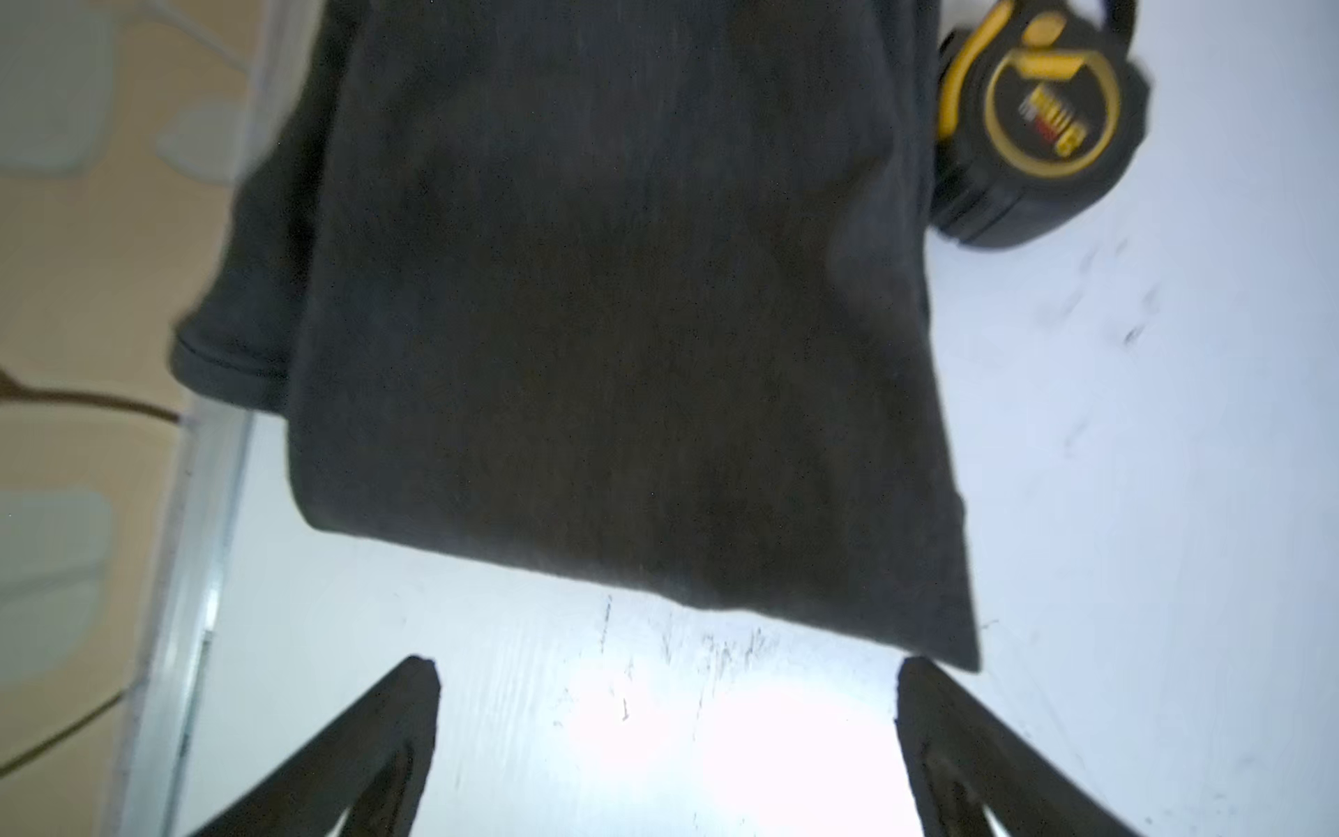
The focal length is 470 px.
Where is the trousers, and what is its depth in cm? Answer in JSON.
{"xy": [616, 326], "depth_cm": 14.2}
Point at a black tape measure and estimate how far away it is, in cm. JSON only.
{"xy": [1043, 116], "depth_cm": 13.8}
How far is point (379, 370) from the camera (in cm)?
13.9
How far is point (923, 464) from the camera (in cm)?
11.5
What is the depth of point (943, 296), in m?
0.171
